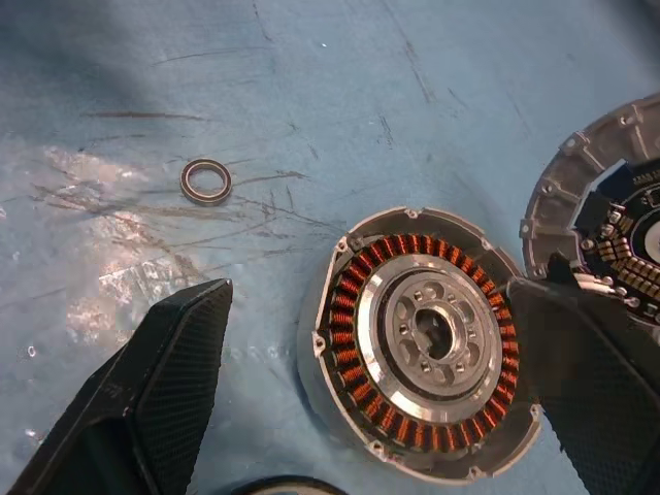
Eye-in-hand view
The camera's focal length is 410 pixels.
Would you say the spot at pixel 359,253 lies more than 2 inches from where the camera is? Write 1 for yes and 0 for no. 1
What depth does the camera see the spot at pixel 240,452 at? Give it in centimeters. 13.8 centimeters.
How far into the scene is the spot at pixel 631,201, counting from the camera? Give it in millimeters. 139 millimeters.
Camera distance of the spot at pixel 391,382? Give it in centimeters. 13.5 centimeters.
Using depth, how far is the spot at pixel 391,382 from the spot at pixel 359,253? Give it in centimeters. 4.6 centimeters.
